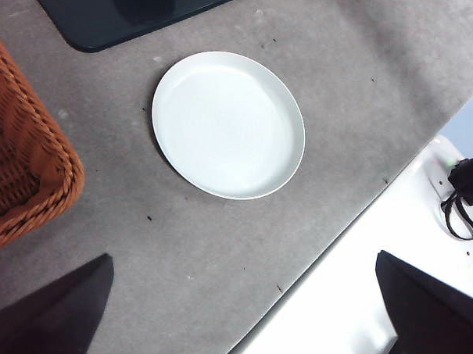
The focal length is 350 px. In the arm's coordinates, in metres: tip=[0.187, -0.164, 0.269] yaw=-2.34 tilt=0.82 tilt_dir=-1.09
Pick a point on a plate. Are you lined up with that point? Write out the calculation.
Plate: pixel (228, 123)
Going straight down, the gripper lands at: (165, 307)
Offset right in the picture ≈ 0.056 m
Offset up in the picture ≈ 0.208 m
Picture right, in the arm's axes = (cos(yaw), sin(yaw)) = (cos(-2.34), sin(-2.34)) = (-0.696, -0.718)
Picture up, in the arm's axes = (-sin(yaw), cos(yaw)) = (0.718, -0.696)
Move = offset right × picture right + offset up × picture up = 0.056 × (-0.696, -0.718) + 0.208 × (0.718, -0.696) = (0.110, -0.185) m
Target = tip + move = (0.187, -0.164) + (0.110, -0.185) = (0.297, -0.349) m
Length of the move = √(0.110² + (-0.185)²) = 0.215 m
Lined up (within 0.02 m)? 0.215 ≥ 0.02, so no
